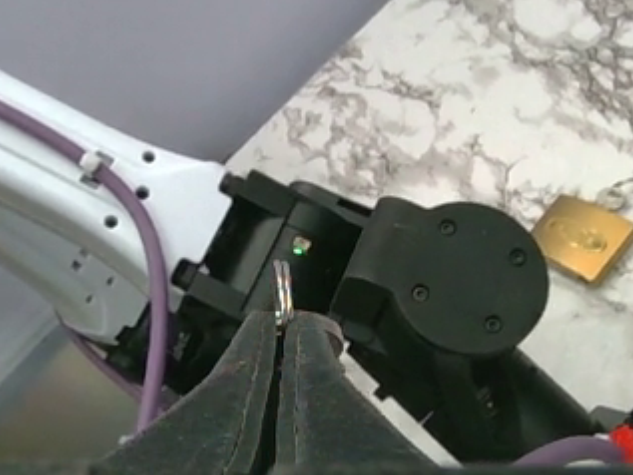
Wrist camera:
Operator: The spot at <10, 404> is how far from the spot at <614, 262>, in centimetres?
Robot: roughly 62.4cm
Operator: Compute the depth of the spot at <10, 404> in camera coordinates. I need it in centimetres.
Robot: roughly 82.7cm
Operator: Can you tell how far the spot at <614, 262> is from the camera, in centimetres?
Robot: roughly 52.4cm
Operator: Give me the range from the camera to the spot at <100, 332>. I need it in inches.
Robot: roughly 21.1in
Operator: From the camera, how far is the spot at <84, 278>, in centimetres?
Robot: roughly 50.0cm
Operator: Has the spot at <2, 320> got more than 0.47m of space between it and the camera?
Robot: yes
